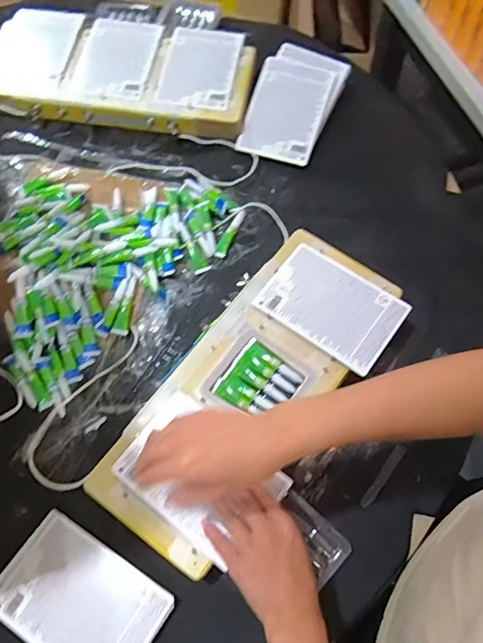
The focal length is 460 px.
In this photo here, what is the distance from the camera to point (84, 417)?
0.577 m

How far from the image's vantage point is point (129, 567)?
491 mm

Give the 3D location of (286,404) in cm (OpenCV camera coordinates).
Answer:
(4.0, 7.5, 39.7)

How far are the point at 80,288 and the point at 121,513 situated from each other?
11.73 inches

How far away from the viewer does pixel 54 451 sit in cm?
55.9

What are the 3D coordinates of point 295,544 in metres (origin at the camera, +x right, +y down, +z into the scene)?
(0.052, 0.214, 0.419)

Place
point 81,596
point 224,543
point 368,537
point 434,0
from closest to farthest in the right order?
point 224,543 < point 81,596 < point 368,537 < point 434,0

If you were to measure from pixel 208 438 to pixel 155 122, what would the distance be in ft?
1.809

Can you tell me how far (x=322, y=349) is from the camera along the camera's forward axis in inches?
22.21

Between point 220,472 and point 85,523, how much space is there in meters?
0.243

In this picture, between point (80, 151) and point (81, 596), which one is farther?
point (80, 151)

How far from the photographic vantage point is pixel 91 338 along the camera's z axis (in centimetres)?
61.6

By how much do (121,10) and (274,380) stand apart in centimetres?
76.0

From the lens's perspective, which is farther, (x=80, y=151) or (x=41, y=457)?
(x=80, y=151)

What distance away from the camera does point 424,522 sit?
20.21 inches

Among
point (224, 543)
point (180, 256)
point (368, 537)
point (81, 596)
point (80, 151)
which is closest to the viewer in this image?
point (224, 543)

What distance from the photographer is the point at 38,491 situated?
1.758 ft

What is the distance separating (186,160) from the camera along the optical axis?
763mm

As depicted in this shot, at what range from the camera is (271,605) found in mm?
394

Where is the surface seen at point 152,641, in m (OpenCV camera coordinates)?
(-0.094, 0.337, 0.457)

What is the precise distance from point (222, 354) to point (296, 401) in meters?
0.188

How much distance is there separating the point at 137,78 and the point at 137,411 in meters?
0.536

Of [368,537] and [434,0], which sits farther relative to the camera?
[434,0]
